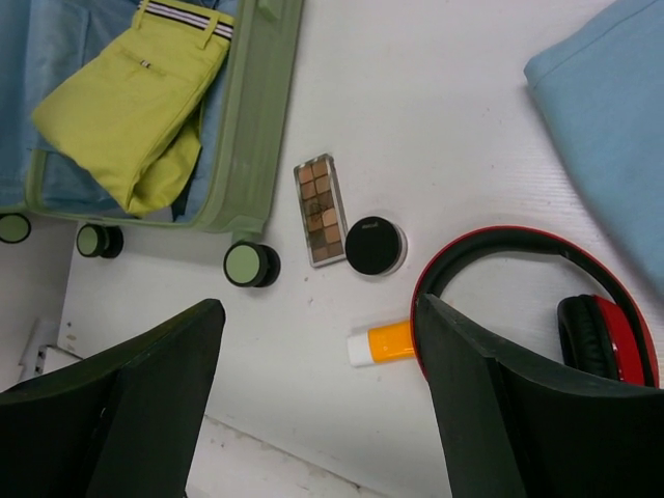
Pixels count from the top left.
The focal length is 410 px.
> From where this photo was taken, how far away is the shorts at pixel (136, 115)?
around 541 millimetres
> From where this photo was taken, how far away is the orange tube at pixel (383, 343)?
around 416 millimetres
> From where this photo was taken, how far away is the round black compact at pixel (374, 246)?
around 426 millimetres
> From where this photo was taken, how far away is the eyeshadow palette at pixel (323, 208)?
around 486 millimetres
> From where this photo was taken, how far away is the folded blue cloth at pixel (612, 115)?
around 328 millimetres
> From where this photo was taken, how far away is the spot at (413, 442)?
around 411 millimetres
> Which sits in front relative to the camera, the luggage wheel at pixel (250, 265) or the spot at (209, 255)?
the luggage wheel at pixel (250, 265)
